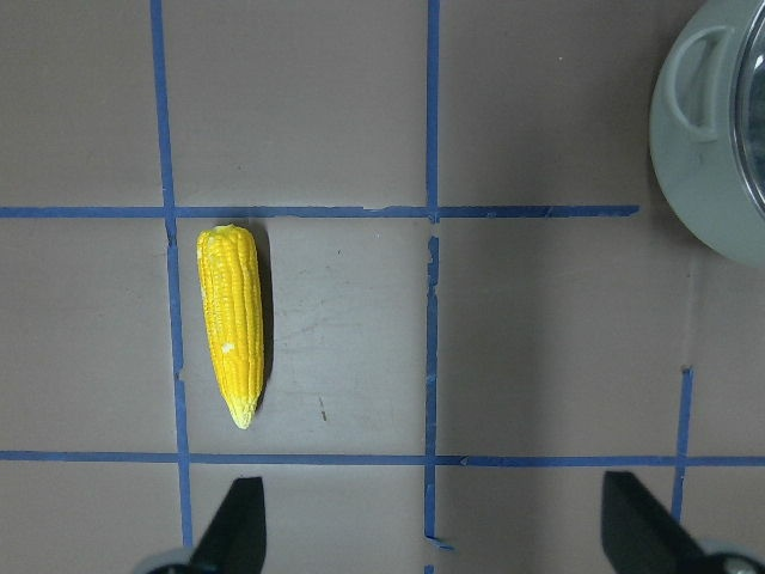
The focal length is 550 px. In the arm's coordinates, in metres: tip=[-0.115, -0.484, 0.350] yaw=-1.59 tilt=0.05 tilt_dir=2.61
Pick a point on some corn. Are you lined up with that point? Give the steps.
Corn: pixel (227, 260)
Where the gripper would land: (408, 294)
Offset right in the picture ≈ -0.154 m
Offset up in the picture ≈ 0.036 m
Picture right, in the arm's axes = (cos(yaw), sin(yaw)) = (cos(-1.59), sin(-1.59)) = (-0.019, -1.000)
Picture up, in the arm's axes = (-sin(yaw), cos(yaw)) = (1.000, -0.019)
Move = offset right × picture right + offset up × picture up = -0.154 × (-0.019, -1.000) + 0.036 × (1.000, -0.019) = (0.039, 0.153) m
New position = tip + move = (-0.115, -0.484) + (0.039, 0.153) = (-0.076, -0.331) m
Length of the move = √(0.039² + 0.153²) = 0.158 m
Lined up (within 0.02 m)? 0.158 ≥ 0.02, so no
